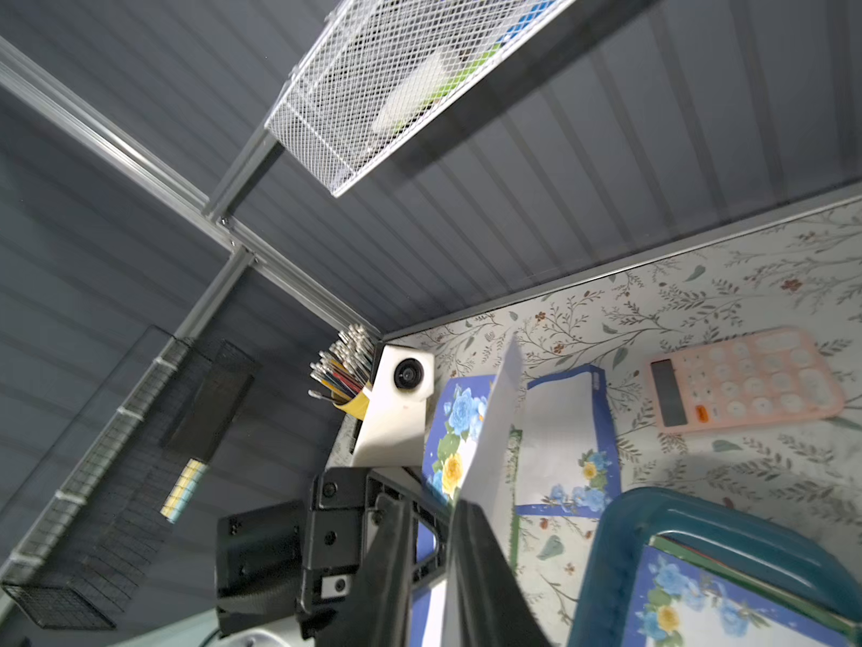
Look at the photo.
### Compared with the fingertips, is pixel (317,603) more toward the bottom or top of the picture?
bottom

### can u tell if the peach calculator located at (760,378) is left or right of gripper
right

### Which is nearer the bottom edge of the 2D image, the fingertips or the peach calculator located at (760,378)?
the fingertips

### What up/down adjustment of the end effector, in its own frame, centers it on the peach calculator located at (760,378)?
114 millimetres down

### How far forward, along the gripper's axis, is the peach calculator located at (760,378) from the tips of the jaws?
roughly 223 millimetres

